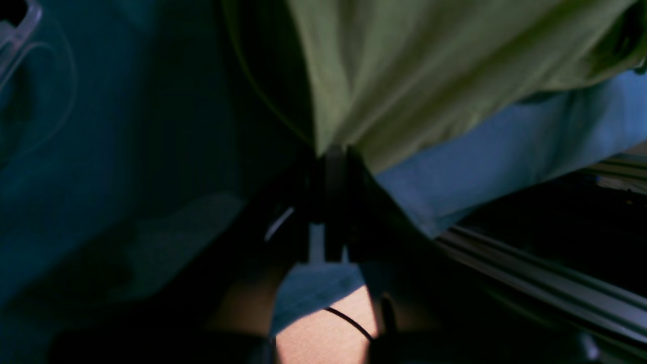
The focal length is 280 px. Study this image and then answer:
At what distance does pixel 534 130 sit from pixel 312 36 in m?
0.197

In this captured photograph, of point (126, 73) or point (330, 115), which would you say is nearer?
point (126, 73)

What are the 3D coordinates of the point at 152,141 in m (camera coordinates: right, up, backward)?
(-0.063, 0.015, -0.098)

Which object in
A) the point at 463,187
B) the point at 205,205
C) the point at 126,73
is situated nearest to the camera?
the point at 126,73

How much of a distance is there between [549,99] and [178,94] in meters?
0.258

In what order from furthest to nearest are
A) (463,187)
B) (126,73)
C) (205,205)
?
(463,187) → (205,205) → (126,73)

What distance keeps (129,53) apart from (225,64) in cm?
3.0

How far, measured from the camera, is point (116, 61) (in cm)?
8.8

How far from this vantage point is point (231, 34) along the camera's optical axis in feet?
0.329

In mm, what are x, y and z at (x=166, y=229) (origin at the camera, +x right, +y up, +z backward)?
(-63, -17, -106)

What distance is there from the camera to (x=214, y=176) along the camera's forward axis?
0.364 feet

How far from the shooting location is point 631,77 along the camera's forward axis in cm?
27.5

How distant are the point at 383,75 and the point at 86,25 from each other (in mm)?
112

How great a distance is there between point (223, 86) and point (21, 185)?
2.77 inches

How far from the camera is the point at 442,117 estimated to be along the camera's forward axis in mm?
156

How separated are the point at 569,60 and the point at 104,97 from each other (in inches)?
11.04

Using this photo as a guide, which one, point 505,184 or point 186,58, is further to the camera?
point 505,184

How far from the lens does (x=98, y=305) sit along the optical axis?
10.0cm

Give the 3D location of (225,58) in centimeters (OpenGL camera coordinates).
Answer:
(-3.9, 4.7, -10.3)

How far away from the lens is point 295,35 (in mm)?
106

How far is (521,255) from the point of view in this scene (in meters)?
0.276

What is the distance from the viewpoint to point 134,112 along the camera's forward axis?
0.307 feet

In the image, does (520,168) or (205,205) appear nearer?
(205,205)
